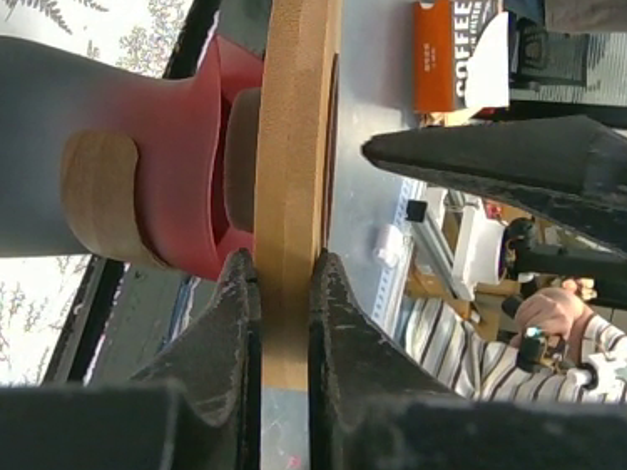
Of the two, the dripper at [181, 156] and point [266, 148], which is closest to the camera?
point [266, 148]
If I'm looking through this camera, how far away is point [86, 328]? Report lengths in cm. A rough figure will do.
35 centimetres
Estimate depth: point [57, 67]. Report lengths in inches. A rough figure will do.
9 inches
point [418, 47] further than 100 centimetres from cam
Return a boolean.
false
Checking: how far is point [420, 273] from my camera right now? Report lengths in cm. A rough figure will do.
103 centimetres
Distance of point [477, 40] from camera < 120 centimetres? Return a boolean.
true
